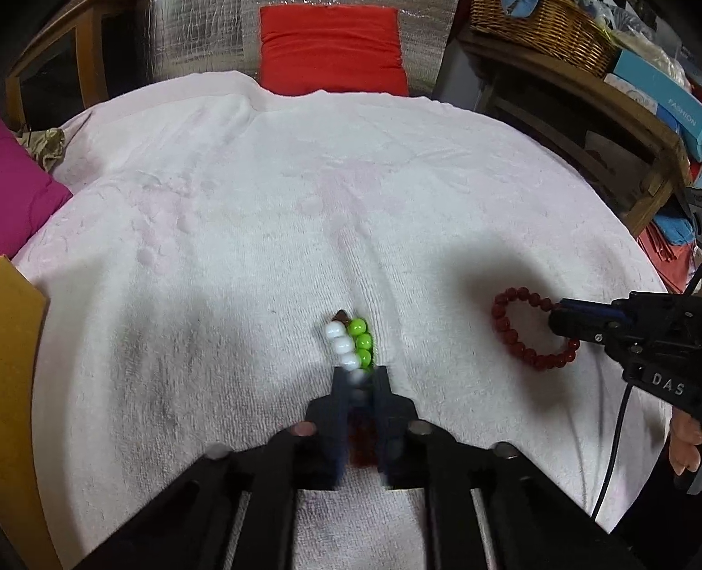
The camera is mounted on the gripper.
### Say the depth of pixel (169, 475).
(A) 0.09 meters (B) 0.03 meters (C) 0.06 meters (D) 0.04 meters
(A) 0.09 meters

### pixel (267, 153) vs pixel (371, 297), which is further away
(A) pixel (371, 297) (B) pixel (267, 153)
(B) pixel (267, 153)

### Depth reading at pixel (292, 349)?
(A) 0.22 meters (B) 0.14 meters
(B) 0.14 meters

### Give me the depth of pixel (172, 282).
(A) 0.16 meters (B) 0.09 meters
(A) 0.16 meters

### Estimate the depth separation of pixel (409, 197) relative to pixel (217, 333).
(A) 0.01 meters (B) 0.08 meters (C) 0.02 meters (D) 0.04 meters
(B) 0.08 meters

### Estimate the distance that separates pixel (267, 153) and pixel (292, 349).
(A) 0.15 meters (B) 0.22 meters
(B) 0.22 meters

